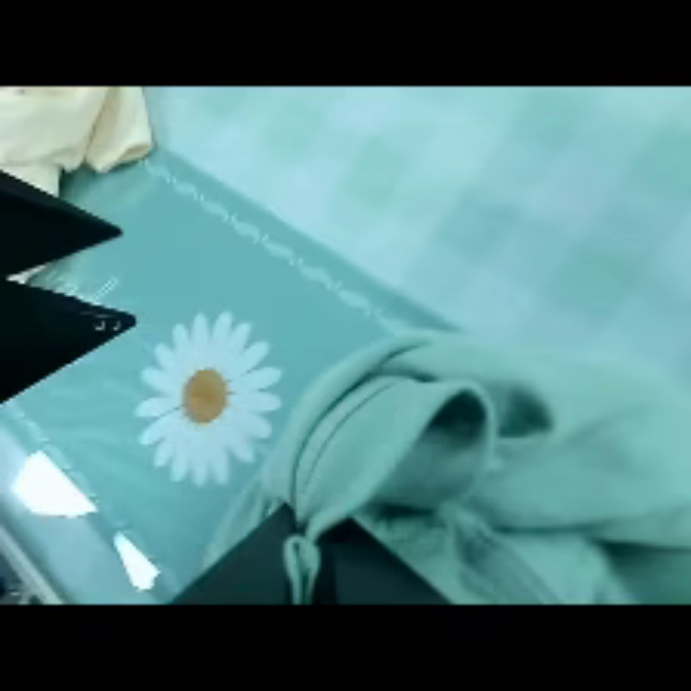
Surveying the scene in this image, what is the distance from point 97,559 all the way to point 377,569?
415 millimetres

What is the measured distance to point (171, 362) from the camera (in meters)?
0.52

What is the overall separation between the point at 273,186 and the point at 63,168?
0.22m

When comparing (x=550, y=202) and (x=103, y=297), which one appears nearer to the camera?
(x=550, y=202)

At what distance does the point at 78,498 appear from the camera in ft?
1.78

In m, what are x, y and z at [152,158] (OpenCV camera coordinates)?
(-0.119, -0.182, 0.572)

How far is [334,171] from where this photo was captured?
0.48 m

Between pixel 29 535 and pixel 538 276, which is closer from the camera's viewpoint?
pixel 538 276

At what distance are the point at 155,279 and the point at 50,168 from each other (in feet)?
0.49

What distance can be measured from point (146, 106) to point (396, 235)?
0.27 meters

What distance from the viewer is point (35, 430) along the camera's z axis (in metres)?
0.58

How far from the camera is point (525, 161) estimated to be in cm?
41.5

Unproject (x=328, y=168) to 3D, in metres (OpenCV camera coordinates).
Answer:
(0.020, -0.148, 0.484)

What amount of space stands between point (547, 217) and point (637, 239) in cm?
5.0

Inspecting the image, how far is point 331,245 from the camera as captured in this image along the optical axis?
472 millimetres

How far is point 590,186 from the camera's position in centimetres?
39.3

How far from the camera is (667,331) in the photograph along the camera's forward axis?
0.36 m

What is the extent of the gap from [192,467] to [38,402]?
0.17 meters

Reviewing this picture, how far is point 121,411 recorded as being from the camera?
0.53 metres

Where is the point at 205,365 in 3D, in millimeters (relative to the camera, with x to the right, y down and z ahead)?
(-67, -13, 502)

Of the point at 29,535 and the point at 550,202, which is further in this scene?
the point at 29,535
